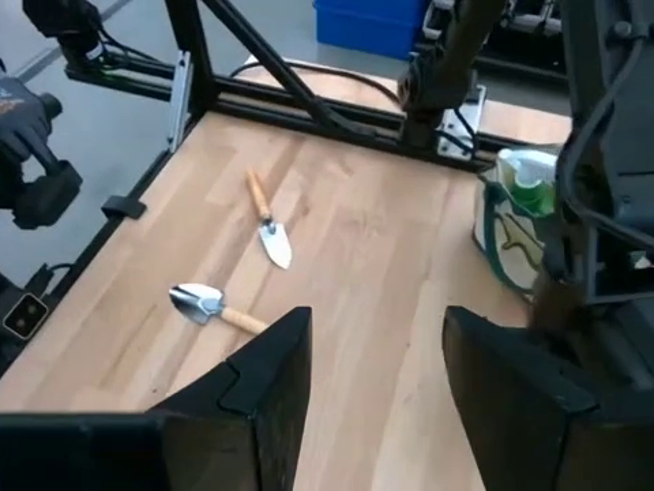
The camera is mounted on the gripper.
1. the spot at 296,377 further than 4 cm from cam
yes
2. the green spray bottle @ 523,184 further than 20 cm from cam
yes
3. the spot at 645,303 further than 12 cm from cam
yes
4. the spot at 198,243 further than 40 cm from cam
yes
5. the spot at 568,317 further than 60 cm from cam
no
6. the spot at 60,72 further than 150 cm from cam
yes
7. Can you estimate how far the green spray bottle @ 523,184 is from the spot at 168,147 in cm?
approx. 53 cm
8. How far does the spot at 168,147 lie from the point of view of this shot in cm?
approx. 71 cm
